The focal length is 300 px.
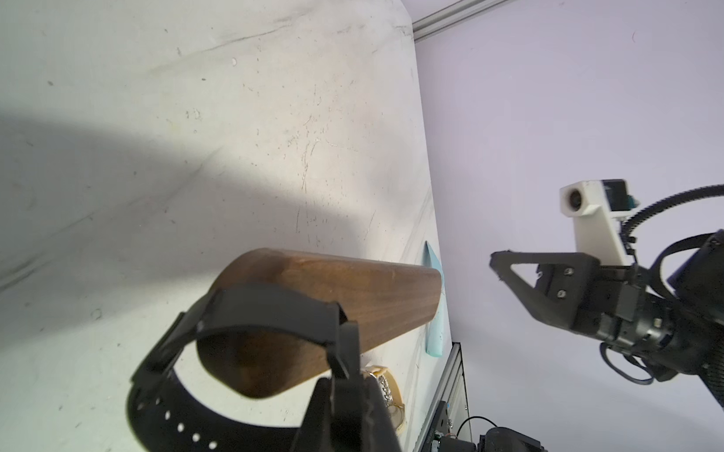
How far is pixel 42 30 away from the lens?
4.50 inches

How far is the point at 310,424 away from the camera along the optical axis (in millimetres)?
70

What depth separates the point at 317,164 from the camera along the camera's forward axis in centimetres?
28.0

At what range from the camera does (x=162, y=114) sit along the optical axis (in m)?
0.154

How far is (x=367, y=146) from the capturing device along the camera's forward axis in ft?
1.272

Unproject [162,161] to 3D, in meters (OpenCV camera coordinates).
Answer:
(-0.105, -0.032, 0.151)

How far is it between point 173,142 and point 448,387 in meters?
0.663

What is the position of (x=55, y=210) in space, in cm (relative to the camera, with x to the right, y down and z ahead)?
(-12.2, -0.6, 11.3)

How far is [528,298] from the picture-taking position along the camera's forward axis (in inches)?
11.35

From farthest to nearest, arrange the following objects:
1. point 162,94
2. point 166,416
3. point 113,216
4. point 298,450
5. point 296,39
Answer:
point 296,39
point 162,94
point 113,216
point 166,416
point 298,450

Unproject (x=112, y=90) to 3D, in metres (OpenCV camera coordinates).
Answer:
(-0.118, -0.060, 0.135)

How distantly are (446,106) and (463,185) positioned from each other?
18.3 centimetres

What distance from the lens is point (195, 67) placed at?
0.175 m

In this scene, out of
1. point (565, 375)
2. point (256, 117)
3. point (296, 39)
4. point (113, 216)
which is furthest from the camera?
point (565, 375)

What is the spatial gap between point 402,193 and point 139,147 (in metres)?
0.394

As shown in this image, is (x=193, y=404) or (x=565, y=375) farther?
(x=565, y=375)

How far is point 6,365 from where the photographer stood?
9.7cm

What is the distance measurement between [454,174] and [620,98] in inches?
12.74

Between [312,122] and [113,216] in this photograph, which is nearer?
[113,216]

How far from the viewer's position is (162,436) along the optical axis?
8.5 cm

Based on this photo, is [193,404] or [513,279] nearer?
[193,404]

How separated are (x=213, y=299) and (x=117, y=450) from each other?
10.6 centimetres

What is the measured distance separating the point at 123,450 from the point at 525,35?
0.831 meters
